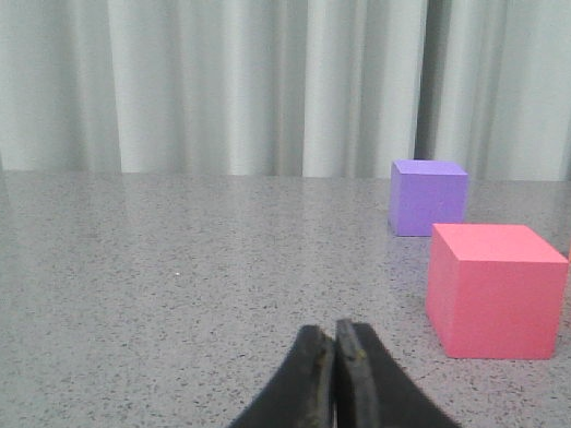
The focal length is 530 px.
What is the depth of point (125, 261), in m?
0.418
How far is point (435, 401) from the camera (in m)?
0.268
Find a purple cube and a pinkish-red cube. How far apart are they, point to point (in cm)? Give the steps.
Purple cube: at (428, 197), depth ≈ 48.5 cm
Pinkish-red cube: at (494, 289), depth ≈ 29.0 cm
Offset across the image ≈ 6.5 cm
Depth offset = 48.5 - 29.0 = 19.5 cm
Straight-line distance = √(offset across the image² + depth offset²) = √(6.5² + 19.5²) = 20.6 cm
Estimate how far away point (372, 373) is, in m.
0.094
